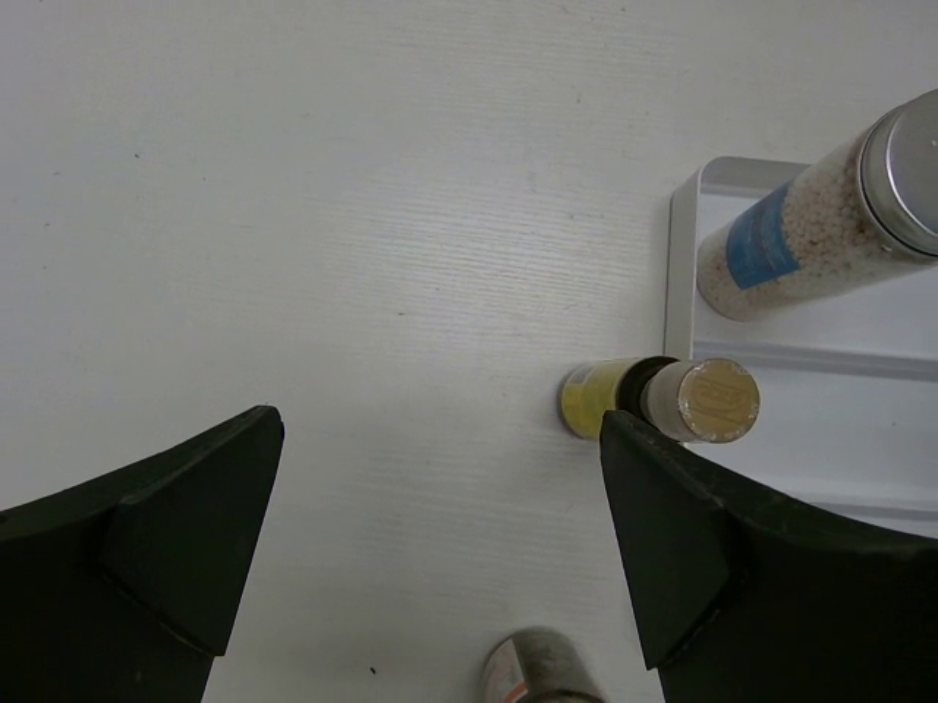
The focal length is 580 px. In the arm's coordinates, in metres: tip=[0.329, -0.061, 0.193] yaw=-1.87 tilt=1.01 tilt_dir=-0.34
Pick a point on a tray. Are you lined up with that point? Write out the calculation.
Tray: pixel (842, 438)
Going straight down, the gripper lands at: (427, 425)
Error right in the image: about 0.243 m
Error up in the image: about -0.007 m
Image right, in the arm's axes = (cos(yaw), sin(yaw)) = (cos(-1.87), sin(-1.87)) = (-0.295, -0.956)
Image up, in the arm's axes = (-sin(yaw), cos(yaw)) = (0.956, -0.295)
Move = error right * image right + error up * image up = 0.243 * (-0.295, -0.956) + (-0.007) * (0.956, -0.295) = (-0.078, -0.230) m
New position = tip + move = (0.329, -0.061) + (-0.078, -0.230) = (0.251, -0.291) m
Distance to move = sqrt((-0.078)^2 + (-0.230)^2) = 0.243 m
Lined up (within 0.02 m)? 0.243 >= 0.02, so no
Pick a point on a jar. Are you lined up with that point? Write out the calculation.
Jar: pixel (847, 226)
Going straight down, the gripper lands at: (427, 425)
Error right in the image: about 0.156 m
Error up in the image: about 0.074 m
Image right, in the arm's axes = (cos(yaw), sin(yaw)) = (cos(-1.87), sin(-1.87)) = (-0.295, -0.956)
Image up, in the arm's axes = (-sin(yaw), cos(yaw)) = (0.956, -0.295)
Move = error right * image right + error up * image up = 0.156 * (-0.295, -0.956) + 0.074 * (0.956, -0.295) = (0.025, -0.171) m
New position = tip + move = (0.329, -0.061) + (0.025, -0.171) = (0.354, -0.232) m
Distance to move = sqrt(0.025^2 + (-0.171)^2) = 0.173 m
Lined up (within 0.02 m)? 0.173 >= 0.02, so no
